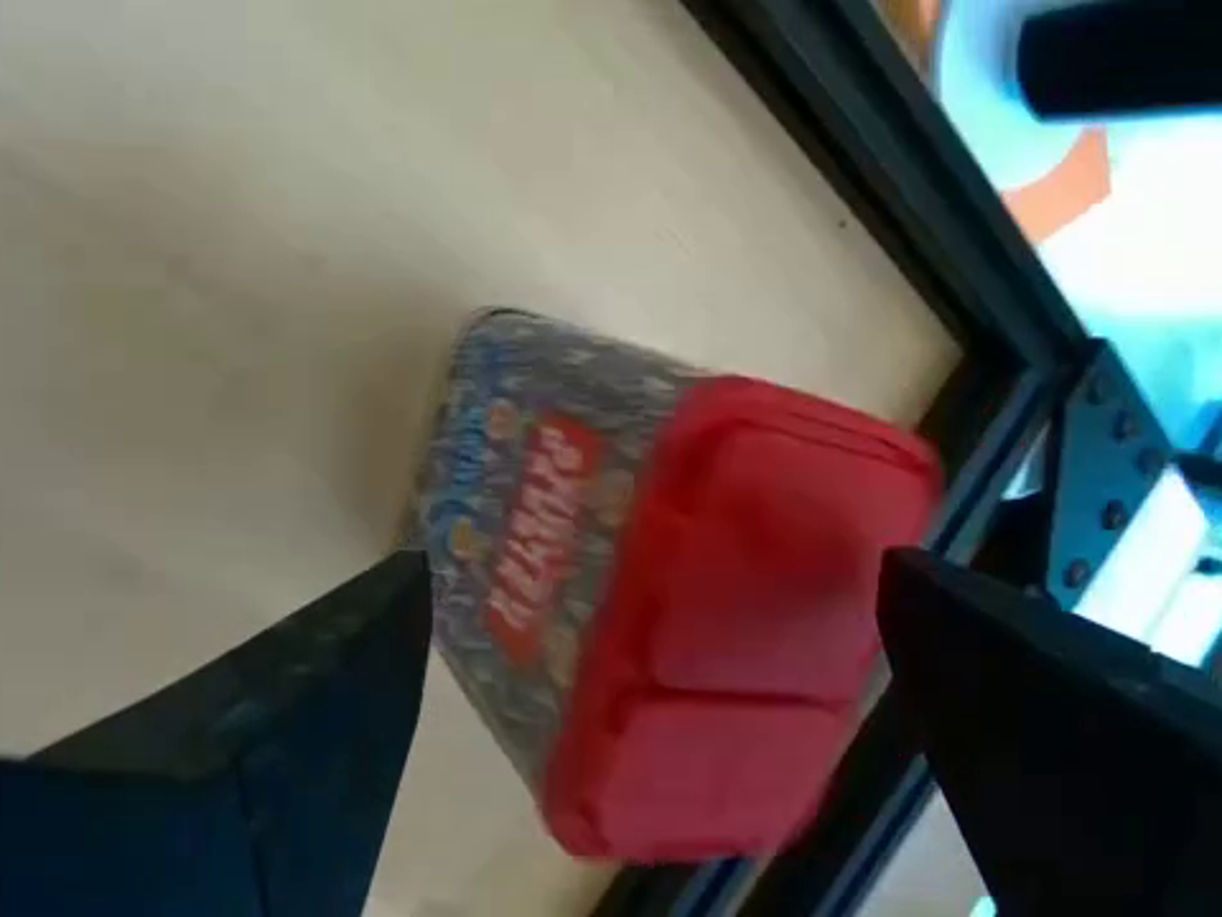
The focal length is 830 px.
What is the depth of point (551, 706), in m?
0.10
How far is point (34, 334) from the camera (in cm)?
13.2
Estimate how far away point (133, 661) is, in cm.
15.3
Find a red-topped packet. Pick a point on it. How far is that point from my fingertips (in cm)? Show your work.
Where the fingertips would meet: at (652, 600), depth ≈ 10.9 cm
Red-topped packet: at (665, 505), depth ≈ 9.6 cm
Forward = object depth − fingertip depth = 9.6 − 10.9 = -1.3 cm
Right of the fingertips ≈ 0.0 cm
Down from the fingertips ≈ -1.3 cm
Total distance = √(forward² + right² + down²) = √((-1.3)² + 0.0² + (-1.3)²) = 1.8 cm
